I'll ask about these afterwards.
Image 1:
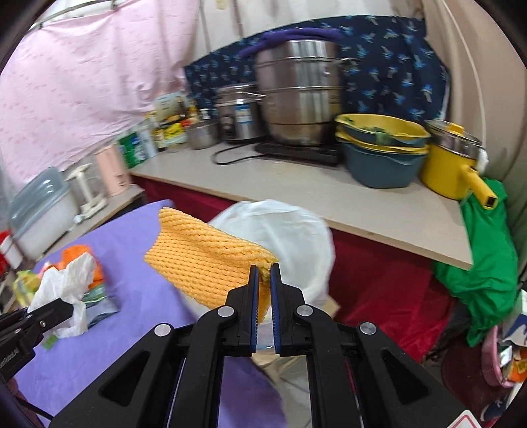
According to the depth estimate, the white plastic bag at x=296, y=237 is 39 centimetres from the camera.
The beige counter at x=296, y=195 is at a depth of 43 centimetres.
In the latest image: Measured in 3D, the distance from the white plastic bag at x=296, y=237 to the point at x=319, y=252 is 8 centimetres.
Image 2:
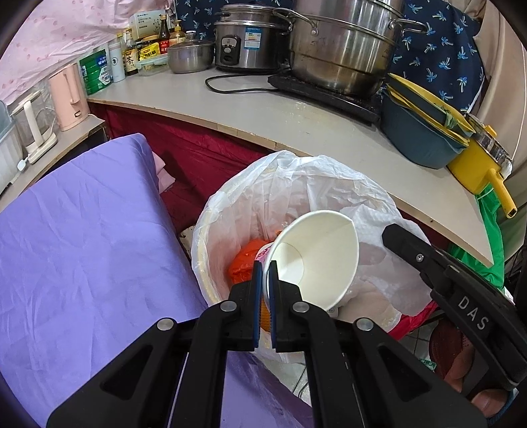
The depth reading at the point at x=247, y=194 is 26 centimetres.
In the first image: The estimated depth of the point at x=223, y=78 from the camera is 92 centimetres.
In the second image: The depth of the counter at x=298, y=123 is 35 centimetres.
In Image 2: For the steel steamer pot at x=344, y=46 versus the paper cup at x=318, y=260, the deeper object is the steel steamer pot.
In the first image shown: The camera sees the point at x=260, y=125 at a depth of 76 centimetres.
